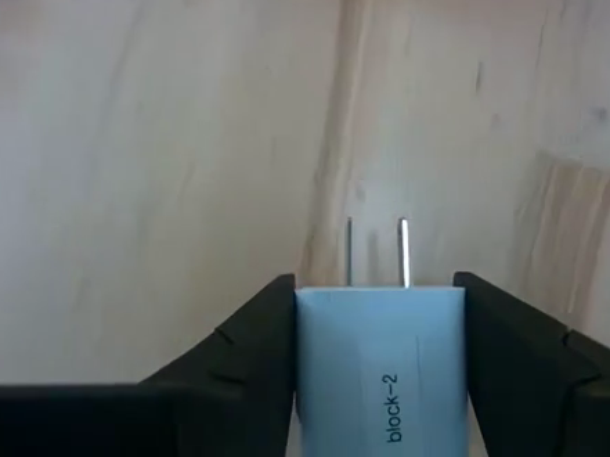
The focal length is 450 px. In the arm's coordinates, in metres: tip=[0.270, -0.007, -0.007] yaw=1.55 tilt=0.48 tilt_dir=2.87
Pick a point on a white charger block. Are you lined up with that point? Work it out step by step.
White charger block: pixel (376, 360)
Spot straight below the gripper: (381, 290)
Gap right in the picture: about -0.005 m
Gap up in the picture: about -0.013 m
Picture right, in the arm's axes = (cos(yaw), sin(yaw)) = (cos(1.55), sin(1.55)) = (0.021, 1.000)
Picture up, in the arm's axes = (-sin(yaw), cos(yaw)) = (-1.000, 0.021)
Move = gap right * picture right + gap up * picture up = -0.005 * (0.021, 1.000) + (-0.013) * (-1.000, 0.021) = (0.013, -0.005) m
New position = tip + move = (0.270, -0.007) + (0.013, -0.005) = (0.283, -0.012) m
Length of the move = sqrt(0.013^2 + (-0.005)^2) = 0.014 m
Lined up (within 0.02 m)? 0.014 < 0.02, so yes
